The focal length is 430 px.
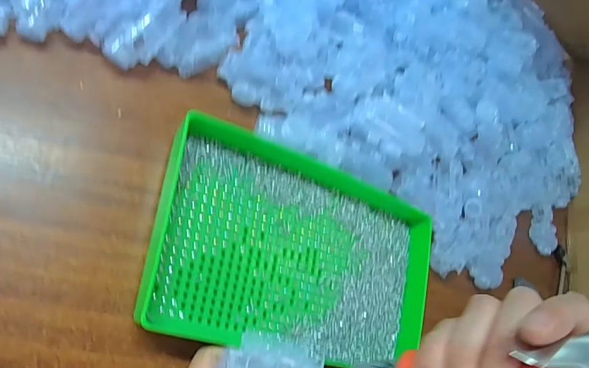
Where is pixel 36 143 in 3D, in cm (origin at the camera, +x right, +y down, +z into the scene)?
(-17.4, -3.5, 26.0)

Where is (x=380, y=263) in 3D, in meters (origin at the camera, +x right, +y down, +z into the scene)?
(0.079, 0.067, 0.380)

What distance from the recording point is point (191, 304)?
0.282 metres

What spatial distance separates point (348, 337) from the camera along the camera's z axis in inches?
13.48

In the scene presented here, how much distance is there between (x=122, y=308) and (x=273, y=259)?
11.8 cm

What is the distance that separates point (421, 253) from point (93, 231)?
285 mm

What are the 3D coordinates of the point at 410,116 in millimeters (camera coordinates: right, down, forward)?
(107, -63, 381)

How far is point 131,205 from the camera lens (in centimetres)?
28.7

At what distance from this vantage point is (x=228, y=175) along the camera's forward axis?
0.321 metres

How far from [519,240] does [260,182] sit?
44.4cm

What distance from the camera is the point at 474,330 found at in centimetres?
16.5

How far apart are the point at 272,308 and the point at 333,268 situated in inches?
2.58

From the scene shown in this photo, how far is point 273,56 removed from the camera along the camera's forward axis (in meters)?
0.364

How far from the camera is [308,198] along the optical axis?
355 mm

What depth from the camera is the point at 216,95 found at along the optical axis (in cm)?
34.8

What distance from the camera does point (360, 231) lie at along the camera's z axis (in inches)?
14.83
